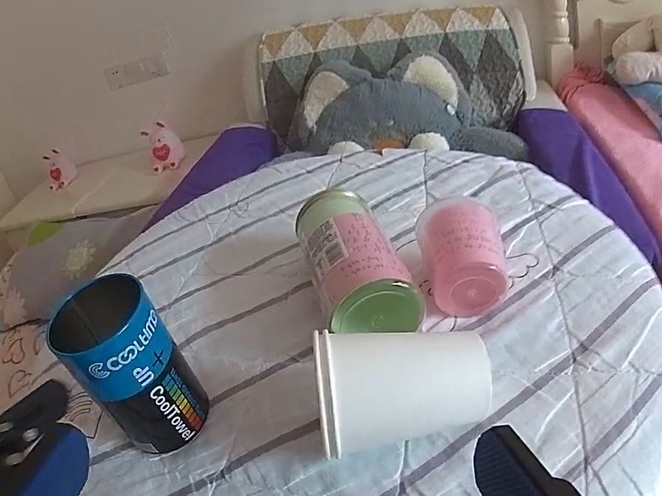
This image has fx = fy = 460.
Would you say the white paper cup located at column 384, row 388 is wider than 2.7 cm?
Yes

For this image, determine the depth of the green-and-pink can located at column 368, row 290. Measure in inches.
It's about 11.0 in away.

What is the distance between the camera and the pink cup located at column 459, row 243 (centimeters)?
I'd say 29.6 cm.

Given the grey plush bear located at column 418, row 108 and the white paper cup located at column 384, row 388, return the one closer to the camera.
I'd say the white paper cup.

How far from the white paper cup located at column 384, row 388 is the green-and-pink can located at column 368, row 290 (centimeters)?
The distance is about 7.5 cm.

